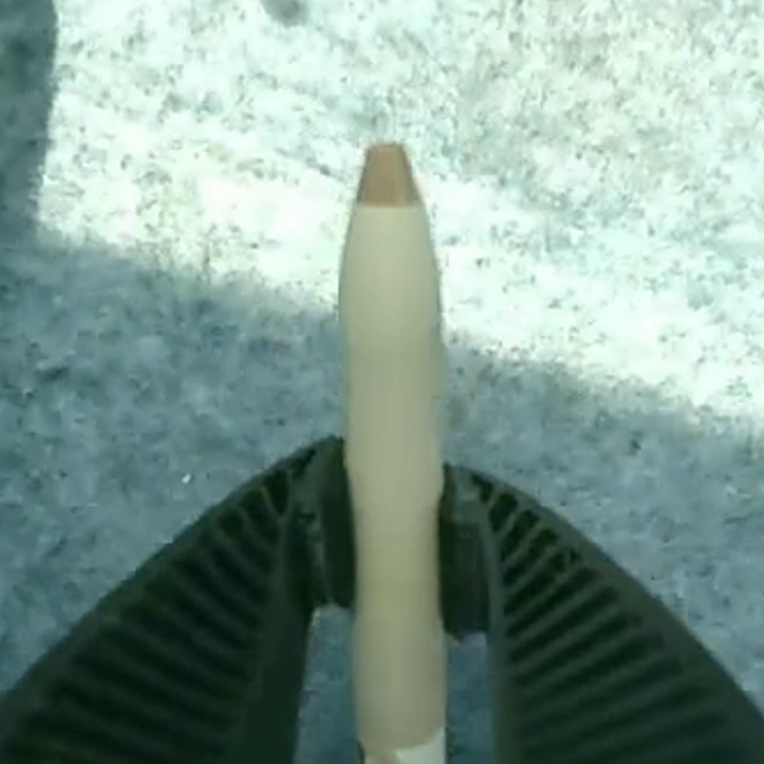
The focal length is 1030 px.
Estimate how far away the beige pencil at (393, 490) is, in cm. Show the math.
Physical size ≈ 1.0 cm
Edge pixels: (351, 491), (441, 489)
Size in the image = √((441 − 351)² + (491 − 489)²) = 90 px
Depth = focal length × physical size / size in the image = 1030 × 1.0 / 90 = 11.4 cm
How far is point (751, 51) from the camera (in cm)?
17.4
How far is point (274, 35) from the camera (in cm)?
17.2
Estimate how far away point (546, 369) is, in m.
0.172
